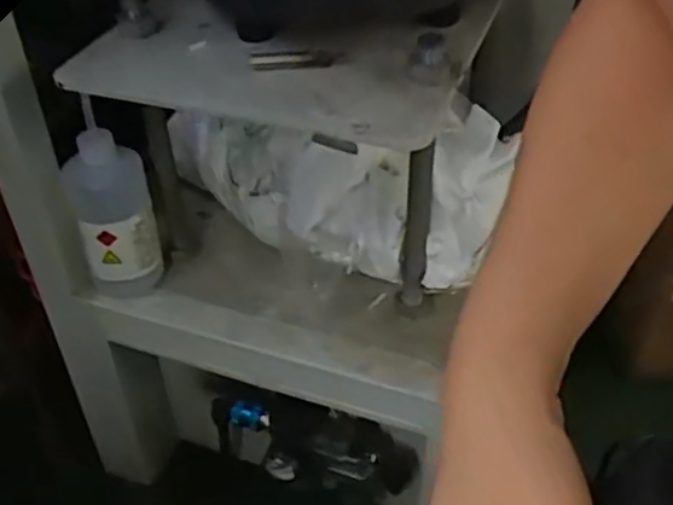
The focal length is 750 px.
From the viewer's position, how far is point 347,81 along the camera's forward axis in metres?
0.550

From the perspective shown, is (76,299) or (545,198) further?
(76,299)

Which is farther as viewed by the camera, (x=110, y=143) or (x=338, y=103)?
(x=110, y=143)

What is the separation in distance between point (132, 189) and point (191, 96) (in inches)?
7.02

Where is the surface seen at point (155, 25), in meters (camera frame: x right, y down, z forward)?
(-0.150, -0.188, 0.618)

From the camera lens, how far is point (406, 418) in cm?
67.5

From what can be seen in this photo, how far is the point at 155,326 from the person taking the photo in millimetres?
731

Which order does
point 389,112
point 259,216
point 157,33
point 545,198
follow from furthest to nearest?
point 259,216
point 157,33
point 389,112
point 545,198

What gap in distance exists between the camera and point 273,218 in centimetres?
74.0

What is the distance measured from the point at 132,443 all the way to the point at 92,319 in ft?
0.794

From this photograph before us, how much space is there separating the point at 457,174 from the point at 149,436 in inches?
20.65

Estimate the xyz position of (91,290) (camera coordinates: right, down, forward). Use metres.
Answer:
(-0.244, 0.038, 0.744)

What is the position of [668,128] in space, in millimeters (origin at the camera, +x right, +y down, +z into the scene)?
(132, -49, 300)

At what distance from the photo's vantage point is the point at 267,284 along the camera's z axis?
0.773m

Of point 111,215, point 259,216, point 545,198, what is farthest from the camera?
point 259,216

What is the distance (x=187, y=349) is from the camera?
2.419ft

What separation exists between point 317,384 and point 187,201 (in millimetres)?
292

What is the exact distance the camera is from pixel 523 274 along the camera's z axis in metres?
0.289

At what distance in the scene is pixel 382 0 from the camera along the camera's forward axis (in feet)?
1.890

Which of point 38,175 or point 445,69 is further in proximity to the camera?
point 38,175

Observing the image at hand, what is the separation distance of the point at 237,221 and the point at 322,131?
31.9 centimetres

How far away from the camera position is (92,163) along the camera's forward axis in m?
0.645
